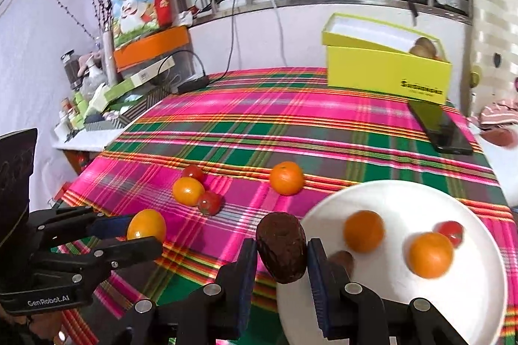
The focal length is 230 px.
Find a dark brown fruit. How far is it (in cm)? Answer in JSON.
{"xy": [280, 232], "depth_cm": 11.9}
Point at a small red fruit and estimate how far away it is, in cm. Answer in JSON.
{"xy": [209, 202], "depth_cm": 22.8}
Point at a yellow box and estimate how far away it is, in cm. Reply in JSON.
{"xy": [358, 62], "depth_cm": 39.8}
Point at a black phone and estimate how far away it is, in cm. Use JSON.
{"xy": [443, 133], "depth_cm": 28.2}
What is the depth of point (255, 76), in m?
0.597
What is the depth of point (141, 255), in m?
0.132
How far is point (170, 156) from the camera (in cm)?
34.3
